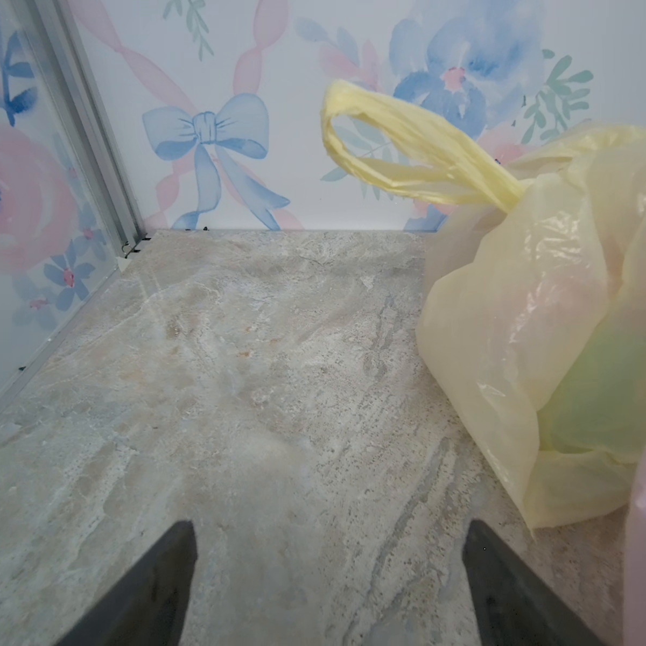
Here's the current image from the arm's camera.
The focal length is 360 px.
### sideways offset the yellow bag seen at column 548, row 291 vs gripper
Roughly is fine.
Right 9 cm

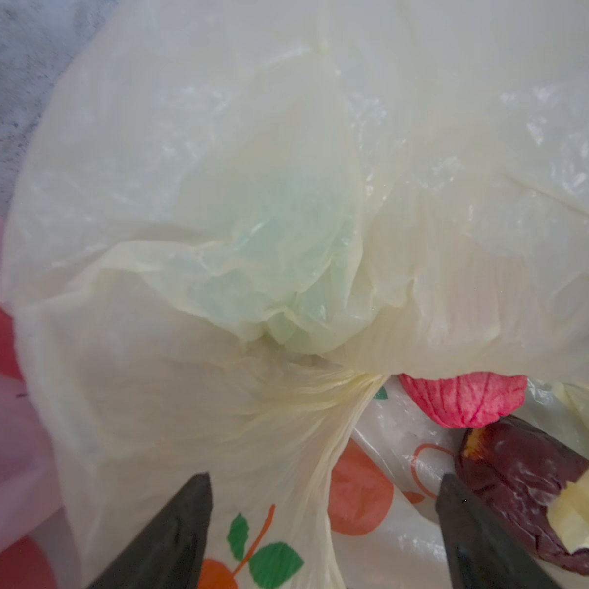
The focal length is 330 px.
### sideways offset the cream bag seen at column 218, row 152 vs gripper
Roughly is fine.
Left 3 cm

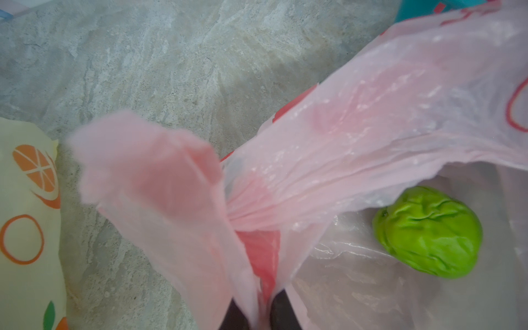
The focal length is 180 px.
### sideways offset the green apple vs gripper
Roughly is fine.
Right 13 cm

